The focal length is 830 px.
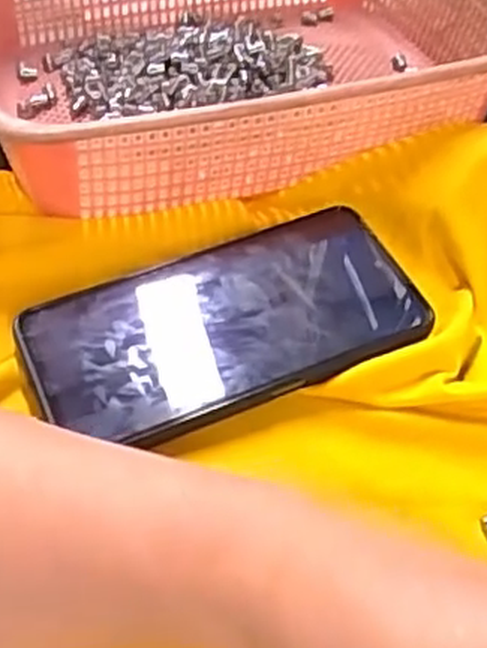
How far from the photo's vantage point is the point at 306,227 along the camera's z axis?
379mm

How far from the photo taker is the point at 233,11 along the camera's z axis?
538mm

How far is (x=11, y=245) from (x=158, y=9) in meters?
0.225

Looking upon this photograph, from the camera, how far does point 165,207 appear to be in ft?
1.289

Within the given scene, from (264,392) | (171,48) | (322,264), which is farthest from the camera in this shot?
(171,48)

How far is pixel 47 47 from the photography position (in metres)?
0.497

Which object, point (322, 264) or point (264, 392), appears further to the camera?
point (322, 264)

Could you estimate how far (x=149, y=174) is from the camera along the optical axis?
1.222 feet

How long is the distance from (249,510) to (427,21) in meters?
0.377

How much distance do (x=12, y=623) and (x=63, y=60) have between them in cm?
35.6

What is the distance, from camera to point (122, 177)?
1.211 feet

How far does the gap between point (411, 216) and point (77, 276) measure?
0.154m

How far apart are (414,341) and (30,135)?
0.175 meters

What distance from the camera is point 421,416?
33.4 centimetres

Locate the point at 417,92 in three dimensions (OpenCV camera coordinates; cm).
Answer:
(7.9, -10.6, 38.2)

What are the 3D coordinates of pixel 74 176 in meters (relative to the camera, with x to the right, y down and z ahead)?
(-0.075, -0.065, 0.361)

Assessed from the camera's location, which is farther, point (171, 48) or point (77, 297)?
point (171, 48)

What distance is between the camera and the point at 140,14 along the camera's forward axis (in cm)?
52.0

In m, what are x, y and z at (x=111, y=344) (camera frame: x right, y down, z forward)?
(-0.053, 0.008, 0.333)

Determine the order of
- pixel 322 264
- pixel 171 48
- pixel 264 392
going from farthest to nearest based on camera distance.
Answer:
pixel 171 48
pixel 322 264
pixel 264 392

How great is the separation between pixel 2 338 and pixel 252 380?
0.108 metres

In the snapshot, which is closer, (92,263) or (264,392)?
(264,392)

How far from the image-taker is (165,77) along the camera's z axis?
18.25 inches
